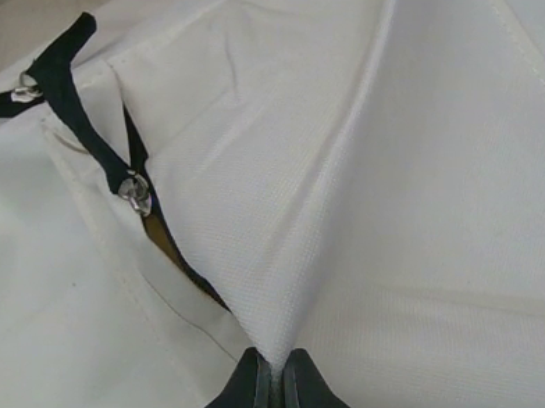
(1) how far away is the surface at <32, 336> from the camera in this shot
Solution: 0.251 m.
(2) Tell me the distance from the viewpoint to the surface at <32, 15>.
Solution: 0.375 m.
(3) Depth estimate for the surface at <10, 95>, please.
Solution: 0.267 m.
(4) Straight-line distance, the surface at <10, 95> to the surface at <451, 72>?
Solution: 0.187 m.
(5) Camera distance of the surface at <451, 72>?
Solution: 0.232 m.
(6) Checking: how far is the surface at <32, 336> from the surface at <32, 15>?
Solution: 0.217 m.
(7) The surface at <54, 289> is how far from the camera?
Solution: 0.250 m.
